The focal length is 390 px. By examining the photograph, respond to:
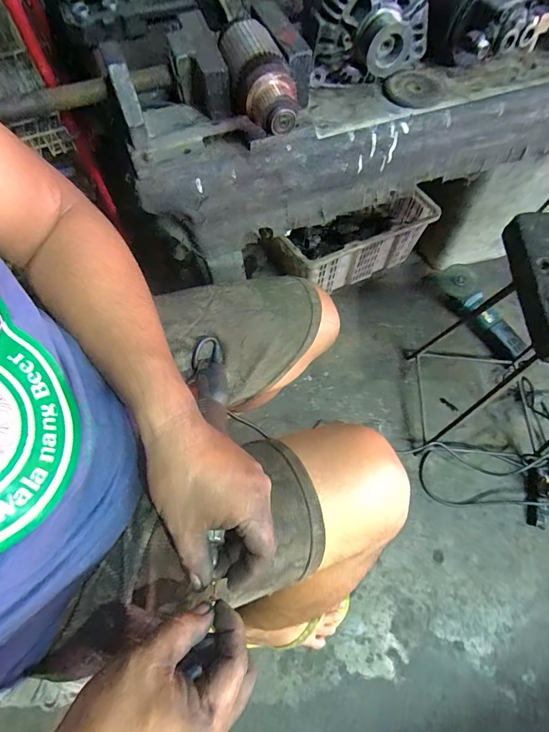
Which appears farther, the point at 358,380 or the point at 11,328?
the point at 358,380

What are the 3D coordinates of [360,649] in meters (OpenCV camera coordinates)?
(0.164, 0.543, 0.749)

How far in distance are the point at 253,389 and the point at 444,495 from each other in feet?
1.99

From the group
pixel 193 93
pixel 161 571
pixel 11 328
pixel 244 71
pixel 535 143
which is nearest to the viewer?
pixel 11 328

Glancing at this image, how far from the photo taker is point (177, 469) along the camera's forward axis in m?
0.30

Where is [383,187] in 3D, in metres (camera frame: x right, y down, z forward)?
(0.180, -0.295, 0.644)

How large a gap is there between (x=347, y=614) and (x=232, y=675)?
612 millimetres

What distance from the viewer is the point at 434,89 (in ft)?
1.96

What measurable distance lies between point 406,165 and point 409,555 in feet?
2.44

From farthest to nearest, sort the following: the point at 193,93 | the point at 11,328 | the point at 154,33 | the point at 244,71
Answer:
the point at 154,33, the point at 193,93, the point at 244,71, the point at 11,328

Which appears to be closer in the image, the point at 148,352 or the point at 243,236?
the point at 148,352

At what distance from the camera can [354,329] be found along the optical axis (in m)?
1.06

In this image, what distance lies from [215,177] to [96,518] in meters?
0.45

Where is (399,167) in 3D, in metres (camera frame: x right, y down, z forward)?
(0.201, -0.319, 0.625)

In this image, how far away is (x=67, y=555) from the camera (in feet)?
1.00

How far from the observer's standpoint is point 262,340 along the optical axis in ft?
1.61

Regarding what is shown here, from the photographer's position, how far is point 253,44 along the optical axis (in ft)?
1.51

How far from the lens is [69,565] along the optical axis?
1.021ft

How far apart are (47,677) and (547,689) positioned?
844mm

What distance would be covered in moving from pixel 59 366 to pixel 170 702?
0.24 m

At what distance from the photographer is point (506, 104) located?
2.033 feet

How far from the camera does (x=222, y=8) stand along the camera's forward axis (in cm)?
63.6

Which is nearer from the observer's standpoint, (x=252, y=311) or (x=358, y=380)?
(x=252, y=311)
